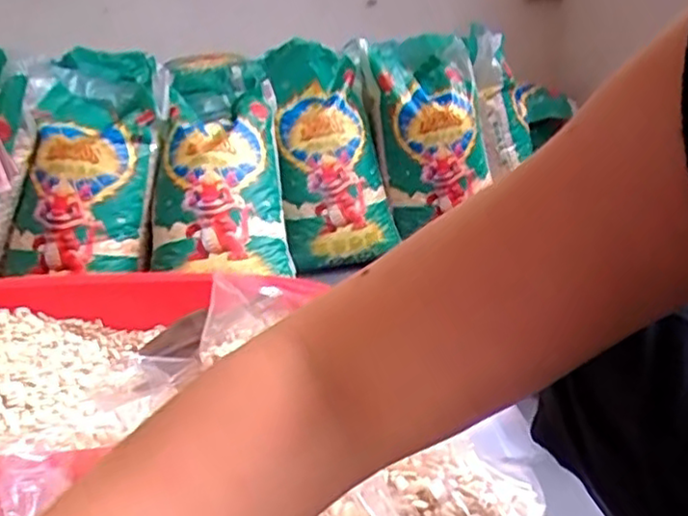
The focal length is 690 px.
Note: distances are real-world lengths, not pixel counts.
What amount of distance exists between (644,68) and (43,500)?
52.7 cm

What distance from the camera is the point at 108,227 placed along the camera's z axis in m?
1.580

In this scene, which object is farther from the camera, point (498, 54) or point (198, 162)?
point (498, 54)

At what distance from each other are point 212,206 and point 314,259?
1.216 ft

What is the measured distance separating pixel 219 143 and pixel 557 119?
1.469 metres

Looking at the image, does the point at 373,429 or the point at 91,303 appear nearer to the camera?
the point at 373,429

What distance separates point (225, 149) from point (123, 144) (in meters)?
0.243

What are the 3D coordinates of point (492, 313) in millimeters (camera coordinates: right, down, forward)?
(56, 21, 259)

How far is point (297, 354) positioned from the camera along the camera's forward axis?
0.928ft

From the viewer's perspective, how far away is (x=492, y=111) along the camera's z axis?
6.883 feet

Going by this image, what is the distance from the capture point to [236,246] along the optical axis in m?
1.568

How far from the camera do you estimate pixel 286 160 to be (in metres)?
1.858

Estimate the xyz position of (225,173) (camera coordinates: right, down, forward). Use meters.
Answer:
(-0.277, -0.198, 1.624)

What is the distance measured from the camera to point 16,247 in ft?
5.391

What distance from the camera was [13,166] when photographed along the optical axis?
1644mm

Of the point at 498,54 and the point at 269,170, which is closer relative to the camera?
the point at 269,170

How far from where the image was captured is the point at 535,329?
0.256m

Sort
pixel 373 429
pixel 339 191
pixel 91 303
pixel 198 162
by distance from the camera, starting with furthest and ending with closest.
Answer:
pixel 339 191 > pixel 198 162 > pixel 91 303 > pixel 373 429

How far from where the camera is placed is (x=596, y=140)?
0.259 meters

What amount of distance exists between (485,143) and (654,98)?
184.7 cm

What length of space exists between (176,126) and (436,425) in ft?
5.208

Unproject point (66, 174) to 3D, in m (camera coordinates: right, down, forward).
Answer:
(-0.657, -0.198, 1.643)

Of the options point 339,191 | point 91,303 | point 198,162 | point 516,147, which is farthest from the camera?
point 516,147
